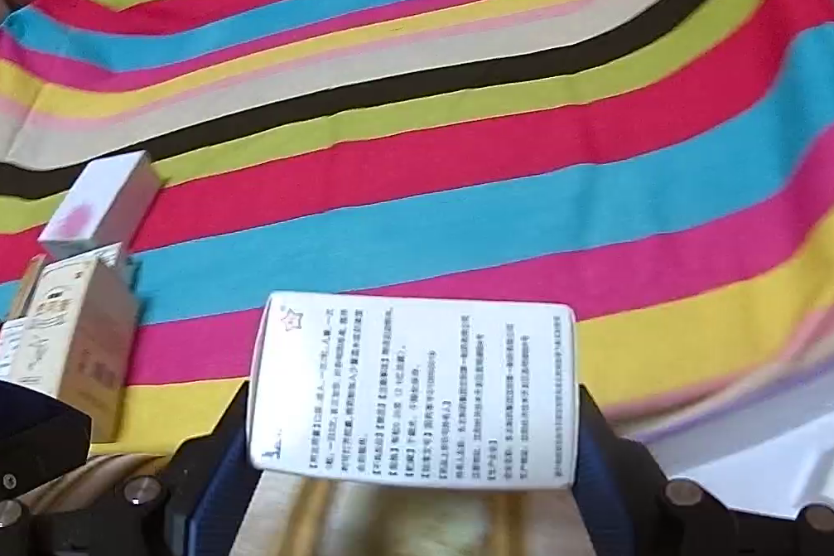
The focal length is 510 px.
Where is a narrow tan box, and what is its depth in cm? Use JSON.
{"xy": [74, 350], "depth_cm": 21.6}
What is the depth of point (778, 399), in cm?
19.3
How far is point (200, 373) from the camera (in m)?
0.25
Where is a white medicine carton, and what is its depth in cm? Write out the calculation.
Pixel: (405, 391)
Edge pixels: (409, 486), (418, 298)
Apparent size = √((418 - 409)² + (486 - 298)²) = 188 px
Physical size ≈ 3.8 cm
Distance from the camera = focal length × physical size / apparent size = 510 × 3.8 / 188 = 10.3 cm
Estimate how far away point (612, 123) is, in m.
0.32
